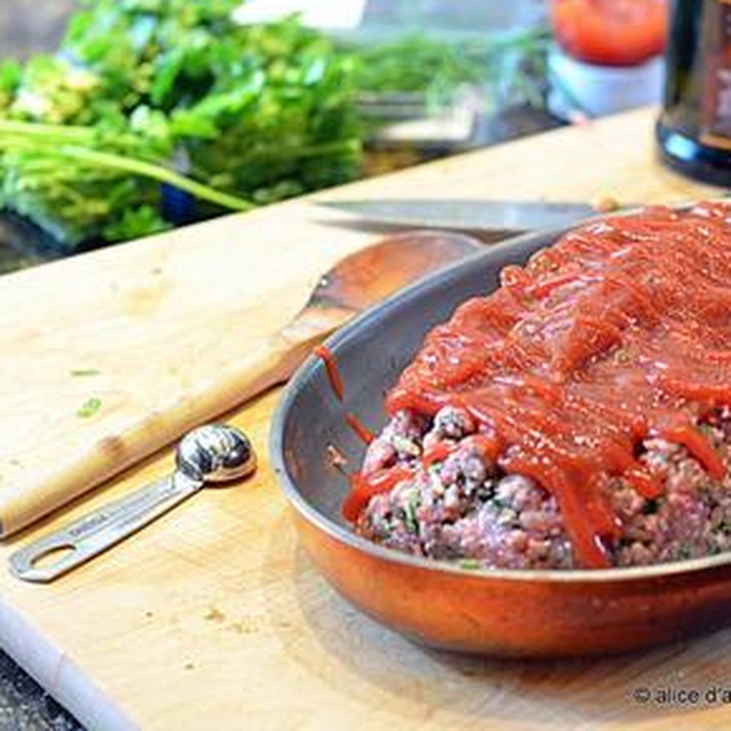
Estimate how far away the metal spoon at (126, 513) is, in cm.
60.4
